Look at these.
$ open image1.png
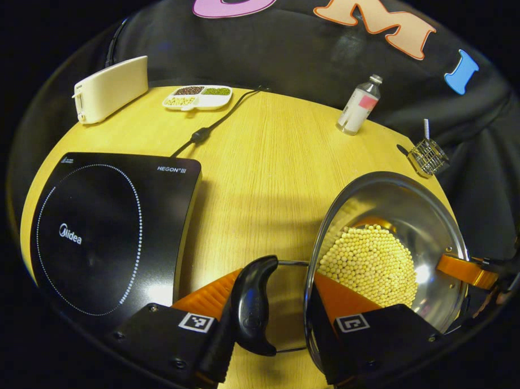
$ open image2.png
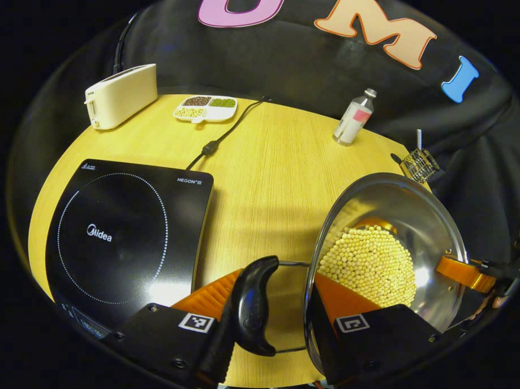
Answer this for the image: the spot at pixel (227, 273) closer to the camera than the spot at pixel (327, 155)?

yes

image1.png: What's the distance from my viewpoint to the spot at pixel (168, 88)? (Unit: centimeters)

41.4 cm

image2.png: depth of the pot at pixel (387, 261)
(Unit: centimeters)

16.9 cm

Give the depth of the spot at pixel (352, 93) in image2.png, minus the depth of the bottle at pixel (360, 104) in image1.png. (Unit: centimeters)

10.8 cm

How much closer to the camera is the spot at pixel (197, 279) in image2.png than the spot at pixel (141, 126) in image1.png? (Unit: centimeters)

8.9 cm

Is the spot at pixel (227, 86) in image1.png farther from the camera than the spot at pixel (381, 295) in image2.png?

yes

